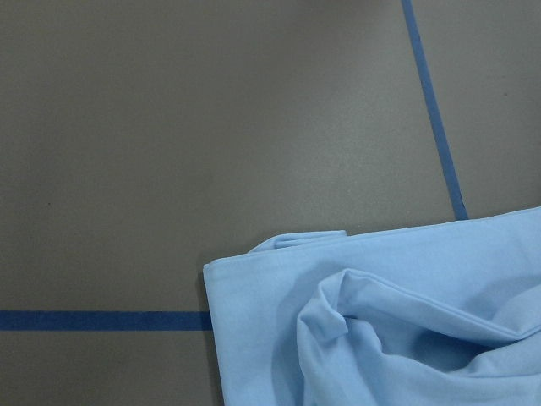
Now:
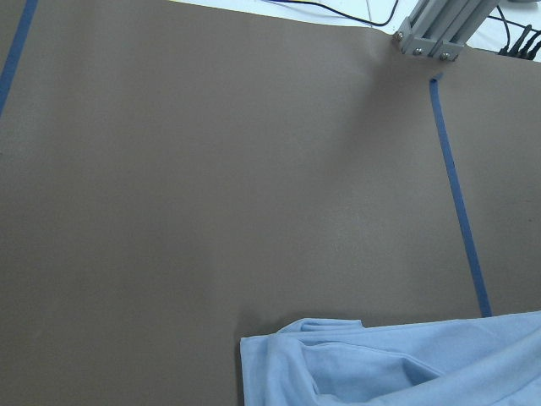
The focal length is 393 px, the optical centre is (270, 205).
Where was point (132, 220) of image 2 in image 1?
[44, 69]
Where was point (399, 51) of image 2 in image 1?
out of view
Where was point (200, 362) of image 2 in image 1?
[111, 208]
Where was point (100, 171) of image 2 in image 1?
[12, 22]
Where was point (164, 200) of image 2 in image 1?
[83, 52]
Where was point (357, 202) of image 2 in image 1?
[306, 65]
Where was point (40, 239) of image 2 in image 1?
out of view
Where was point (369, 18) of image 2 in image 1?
out of view
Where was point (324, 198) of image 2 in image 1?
[268, 60]
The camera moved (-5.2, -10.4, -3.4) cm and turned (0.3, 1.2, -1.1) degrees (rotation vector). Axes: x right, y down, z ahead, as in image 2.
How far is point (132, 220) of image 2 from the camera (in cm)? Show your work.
Same point in image 1: (44, 69)
Lens distortion: small
Corrected for the turn = (44, 69) rotated by (-0.3, -1.2, 1.1) degrees = (36, 65)
Shift in y = 65 - 220 = -155 px
Pixels from centre = 65 - 205 = -140 px
Depth = (focal length * move down - pixels from centre * move ahead) / shift = (393 * (-10.4) - (-140) * (-3.4)) / (-155) = (-4087.2 - 476) / (-155) = -4563.2 / (-155) = 29.4 cm
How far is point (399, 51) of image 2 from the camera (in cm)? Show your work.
Same point in image 1: out of view, so can't triangulate
Depth by eye: about 42.8 cm
